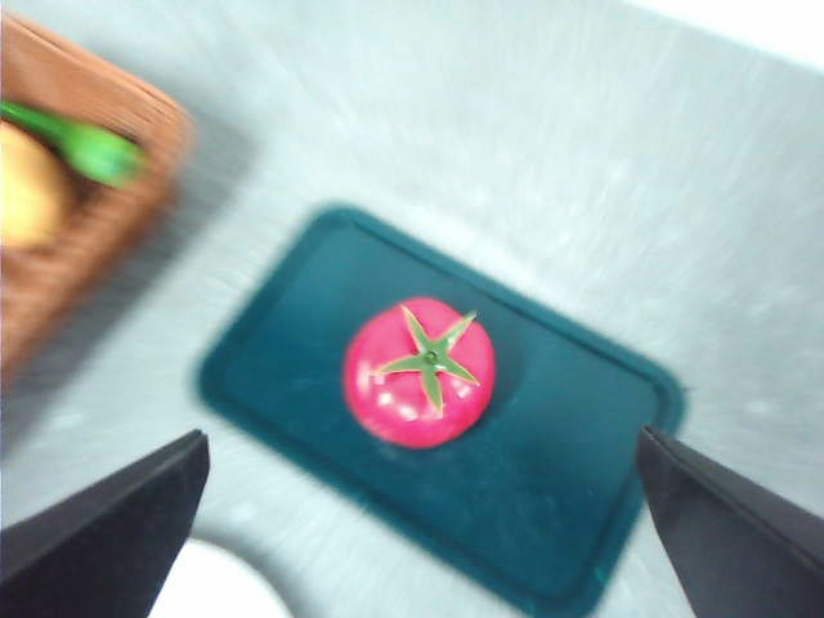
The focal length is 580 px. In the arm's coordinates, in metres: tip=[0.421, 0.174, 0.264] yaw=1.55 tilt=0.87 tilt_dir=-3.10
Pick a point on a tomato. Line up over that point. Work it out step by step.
Tomato: pixel (419, 377)
Spot straight below the gripper: (451, 556)
Error right in the image: about -0.014 m
Error up in the image: about 0.076 m
Image right, in the arm's axes = (cos(yaw), sin(yaw)) = (cos(1.55), sin(1.55)) = (0.021, 1.000)
Image up, in the arm's axes = (-sin(yaw), cos(yaw)) = (-1.000, 0.021)
Move = error right * image right + error up * image up = -0.014 * (0.021, 1.000) + 0.076 * (-1.000, 0.021) = (-0.076, -0.012) m
New position = tip + move = (0.421, 0.174) + (-0.076, -0.012) = (0.345, 0.162) m
Length of the move = sqrt((-0.076)^2 + (-0.012)^2) = 0.077 m
Already lined up (within 0.02 m)? 0.077 >= 0.02, so no
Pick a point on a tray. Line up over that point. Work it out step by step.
Tray: pixel (565, 514)
Spot straight below the gripper: (451, 556)
Error right in the image: about 0.065 m
Error up in the image: about 0.022 m
Image right, in the arm's axes = (cos(yaw), sin(yaw)) = (cos(1.55), sin(1.55)) = (0.021, 1.000)
Image up, in the arm's axes = (-sin(yaw), cos(yaw)) = (-1.000, 0.021)
Move = error right * image right + error up * image up = 0.065 * (0.021, 1.000) + 0.022 * (-1.000, 0.021) = (-0.021, 0.065) m
New position = tip + move = (0.421, 0.174) + (-0.021, 0.065) = (0.400, 0.239) m
Length of the move = sqrt((-0.021)^2 + 0.065^2) = 0.068 m
Already lined up (within 0.02 m)? 0.068 >= 0.02, so no
